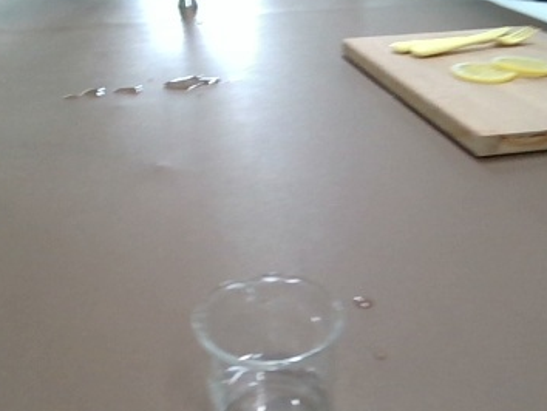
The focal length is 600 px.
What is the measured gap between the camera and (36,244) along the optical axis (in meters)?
0.353

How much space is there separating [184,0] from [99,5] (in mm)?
182

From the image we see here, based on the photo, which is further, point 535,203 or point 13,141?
point 13,141

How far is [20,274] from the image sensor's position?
1.069 ft

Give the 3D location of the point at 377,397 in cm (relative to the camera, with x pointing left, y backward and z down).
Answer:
(-4.2, -23.9, 7.8)

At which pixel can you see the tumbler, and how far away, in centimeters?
(268,382), 19.9 centimeters

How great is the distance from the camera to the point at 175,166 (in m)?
0.452

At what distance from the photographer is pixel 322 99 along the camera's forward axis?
58.1cm

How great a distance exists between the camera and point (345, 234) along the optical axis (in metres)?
0.355

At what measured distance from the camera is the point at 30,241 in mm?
357

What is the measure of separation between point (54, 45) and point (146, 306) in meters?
0.640

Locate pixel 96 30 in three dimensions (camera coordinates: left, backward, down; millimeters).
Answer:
(263, -902, -259)

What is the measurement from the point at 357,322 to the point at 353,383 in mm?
41

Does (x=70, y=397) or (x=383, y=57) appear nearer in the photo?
(x=70, y=397)

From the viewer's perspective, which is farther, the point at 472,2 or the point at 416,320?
the point at 472,2

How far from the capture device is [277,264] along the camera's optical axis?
1.075ft

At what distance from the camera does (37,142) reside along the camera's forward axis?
50.2 centimetres

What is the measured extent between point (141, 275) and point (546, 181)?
0.278 m
